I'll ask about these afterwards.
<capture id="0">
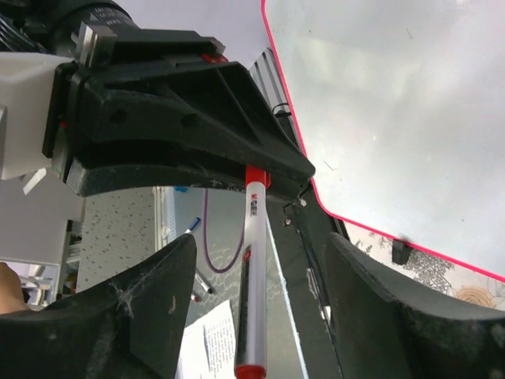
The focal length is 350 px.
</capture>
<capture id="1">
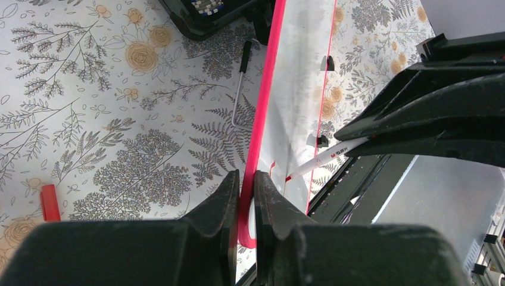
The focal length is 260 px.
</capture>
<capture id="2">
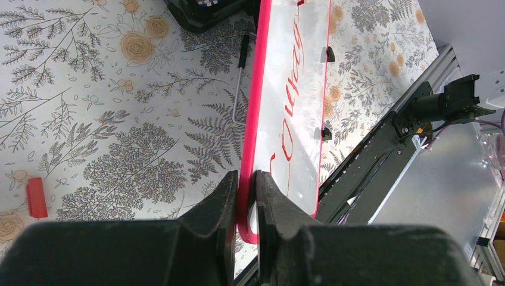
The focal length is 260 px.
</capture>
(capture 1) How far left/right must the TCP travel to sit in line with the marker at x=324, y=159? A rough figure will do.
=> Right by 6 cm
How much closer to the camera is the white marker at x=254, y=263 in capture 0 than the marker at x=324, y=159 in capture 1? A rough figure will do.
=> 8 cm
